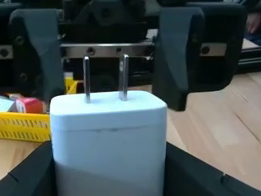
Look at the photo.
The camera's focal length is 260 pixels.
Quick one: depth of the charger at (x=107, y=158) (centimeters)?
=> Maybe 8.2 centimeters.
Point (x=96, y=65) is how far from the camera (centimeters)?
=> I'd estimate 18.9 centimeters.
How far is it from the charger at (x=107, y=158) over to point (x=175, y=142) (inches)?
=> They're about 11.6 inches apart.
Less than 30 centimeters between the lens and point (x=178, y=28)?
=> Yes.
